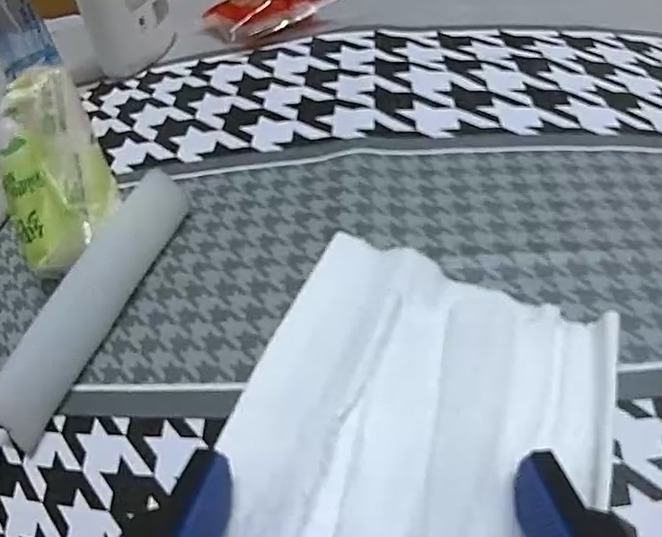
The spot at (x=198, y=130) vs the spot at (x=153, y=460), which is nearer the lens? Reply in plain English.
The spot at (x=153, y=460) is in front.
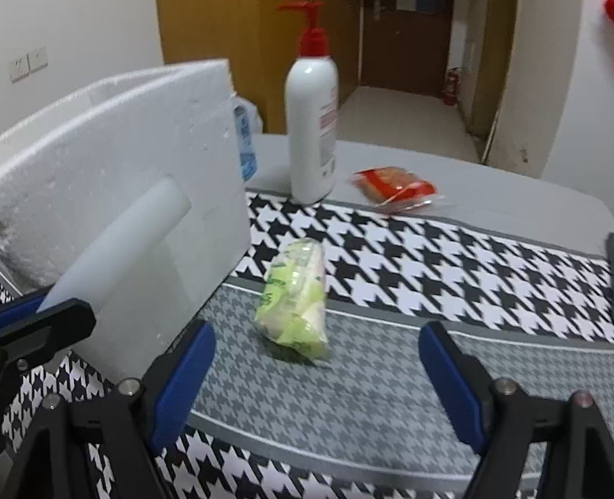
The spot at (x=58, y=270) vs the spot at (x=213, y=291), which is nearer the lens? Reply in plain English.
The spot at (x=58, y=270) is in front.
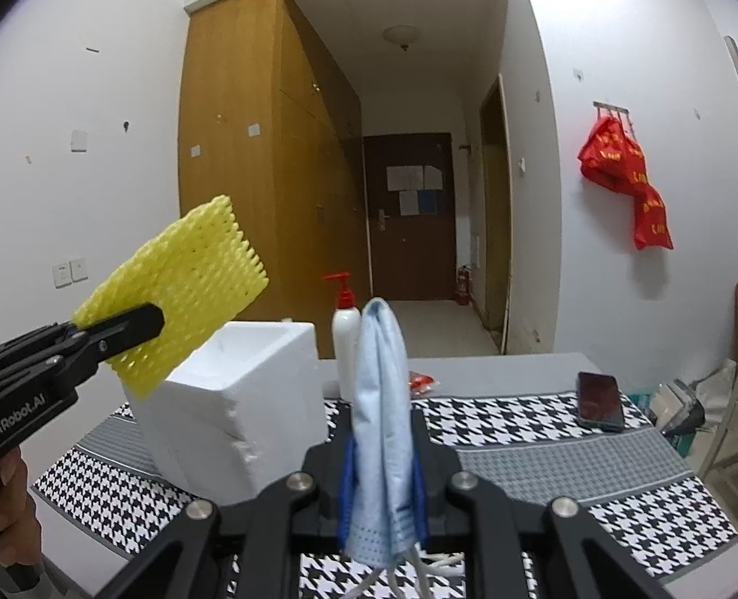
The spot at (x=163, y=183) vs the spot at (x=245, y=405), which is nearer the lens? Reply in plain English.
The spot at (x=245, y=405) is in front.
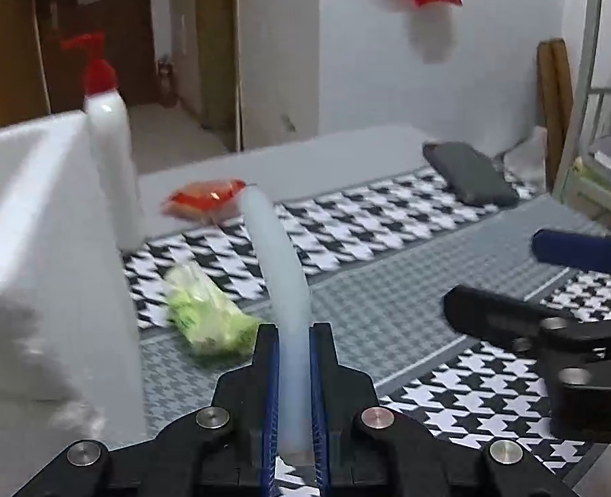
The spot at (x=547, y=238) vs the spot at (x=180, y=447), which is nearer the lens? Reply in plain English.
The spot at (x=180, y=447) is in front.
